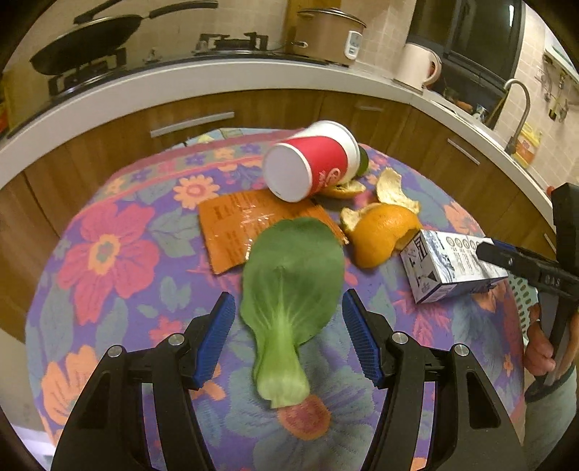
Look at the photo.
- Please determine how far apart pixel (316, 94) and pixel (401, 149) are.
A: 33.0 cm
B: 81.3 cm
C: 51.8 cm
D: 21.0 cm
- C
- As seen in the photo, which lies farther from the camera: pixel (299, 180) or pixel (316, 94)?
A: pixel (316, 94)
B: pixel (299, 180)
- A
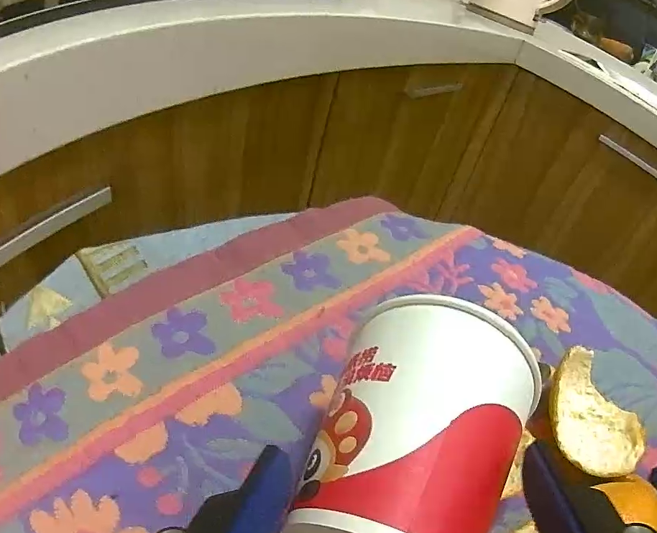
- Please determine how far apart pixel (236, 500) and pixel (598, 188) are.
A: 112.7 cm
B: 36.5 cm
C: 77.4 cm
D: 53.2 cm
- C
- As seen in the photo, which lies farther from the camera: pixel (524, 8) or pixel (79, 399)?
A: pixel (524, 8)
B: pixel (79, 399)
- A
